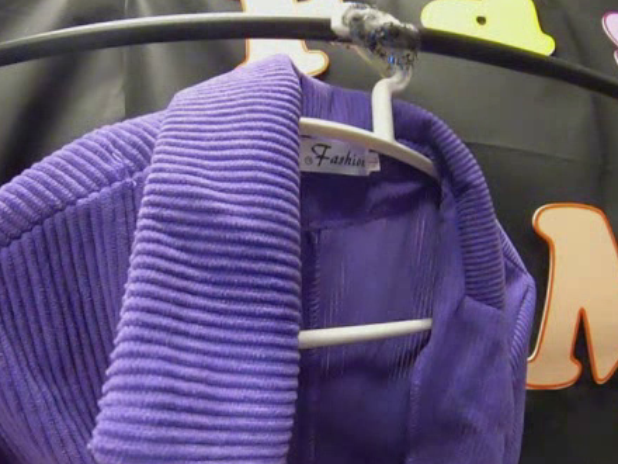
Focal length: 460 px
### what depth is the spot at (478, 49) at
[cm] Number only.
21.2

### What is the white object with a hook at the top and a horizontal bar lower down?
A clothes hanger

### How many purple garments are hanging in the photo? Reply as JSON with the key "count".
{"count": 1}

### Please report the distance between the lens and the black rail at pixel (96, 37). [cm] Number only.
19.1

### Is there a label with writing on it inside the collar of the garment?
Yes, there is a white label with writing inside the collar.

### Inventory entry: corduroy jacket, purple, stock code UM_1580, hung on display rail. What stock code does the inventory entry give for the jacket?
The stock code given for the jacket is UM_1580.

